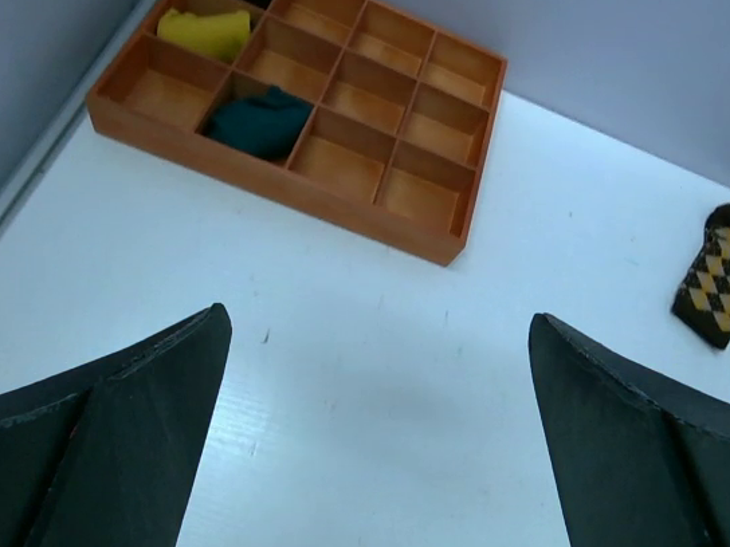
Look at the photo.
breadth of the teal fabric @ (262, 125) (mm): 72
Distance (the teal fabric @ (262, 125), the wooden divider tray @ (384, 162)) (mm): 130
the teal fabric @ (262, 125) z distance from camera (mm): 471
